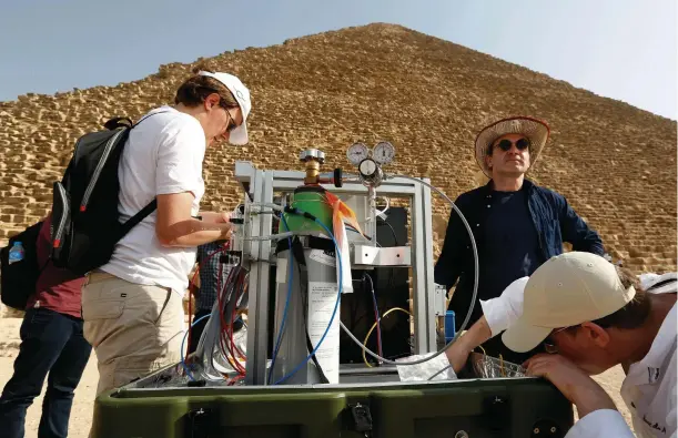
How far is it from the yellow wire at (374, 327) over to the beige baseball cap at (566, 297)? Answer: Straight line: 0.63 m.
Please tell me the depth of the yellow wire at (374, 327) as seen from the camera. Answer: 1.68 m or so.
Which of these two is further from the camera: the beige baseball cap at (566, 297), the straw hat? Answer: My answer is the straw hat.
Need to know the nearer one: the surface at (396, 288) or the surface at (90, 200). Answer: The surface at (90, 200), I think.
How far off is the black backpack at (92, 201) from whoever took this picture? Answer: 1.42 m or so.
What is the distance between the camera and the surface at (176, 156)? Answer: About 1.39 m from the camera.
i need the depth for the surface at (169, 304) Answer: Its depth is about 1.43 m.
